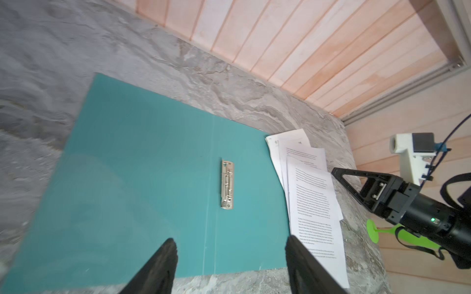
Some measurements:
Q: Does a push to the right in the image carry the folder toward or away from the metal clip?
A: toward
Q: Scanning the image like a line of English text, which would you come to first, the metal clip or the folder?
A: the folder
